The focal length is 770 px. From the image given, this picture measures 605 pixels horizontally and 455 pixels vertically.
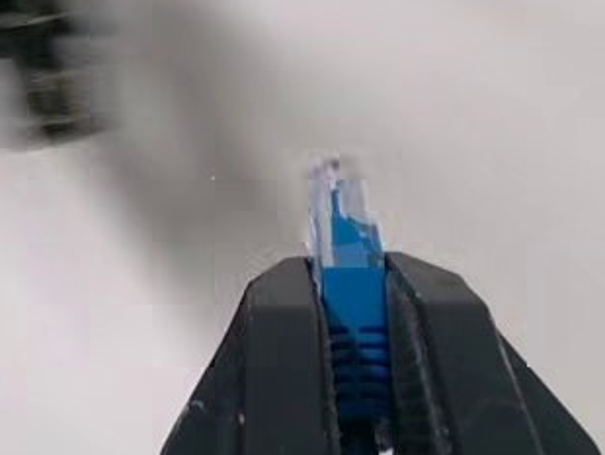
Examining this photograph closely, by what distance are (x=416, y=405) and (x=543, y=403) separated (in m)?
0.011

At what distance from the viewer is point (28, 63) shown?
146 mm

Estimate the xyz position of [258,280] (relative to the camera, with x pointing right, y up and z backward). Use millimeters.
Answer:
(-5, -6, -86)

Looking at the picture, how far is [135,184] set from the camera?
0.796ft

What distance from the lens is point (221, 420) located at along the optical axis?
2.68 inches

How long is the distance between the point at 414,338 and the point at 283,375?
0.56 inches

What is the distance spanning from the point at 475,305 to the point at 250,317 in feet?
0.074

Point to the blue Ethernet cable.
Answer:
[340, 299]

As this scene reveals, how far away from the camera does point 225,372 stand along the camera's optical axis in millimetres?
73

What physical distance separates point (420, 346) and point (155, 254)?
6.30 inches

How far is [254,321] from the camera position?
3.00 inches

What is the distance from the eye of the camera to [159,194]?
238mm

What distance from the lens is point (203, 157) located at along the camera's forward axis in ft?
0.801

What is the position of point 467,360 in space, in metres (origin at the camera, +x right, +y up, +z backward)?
(0.015, -0.012, -0.072)

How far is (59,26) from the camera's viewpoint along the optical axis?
0.140 metres
